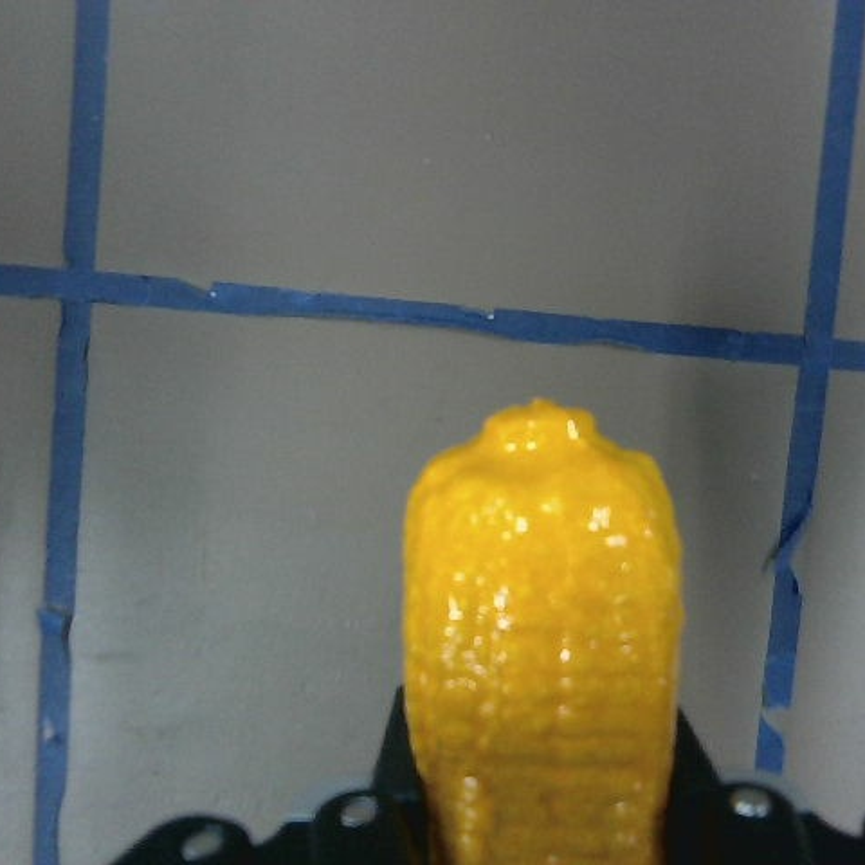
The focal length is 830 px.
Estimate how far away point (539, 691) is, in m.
0.13
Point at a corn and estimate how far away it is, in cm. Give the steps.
Pixel: (543, 545)
Edges: (404, 632), (680, 632)
Span in the image = 680 - 404 = 276 px
Real span ≈ 4.5 cm
Distance from the camera = focal length × real span / span in the image = 830 × 4.5 / 276 = 13.5 cm
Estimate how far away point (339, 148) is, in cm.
25.7
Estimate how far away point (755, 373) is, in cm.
26.6
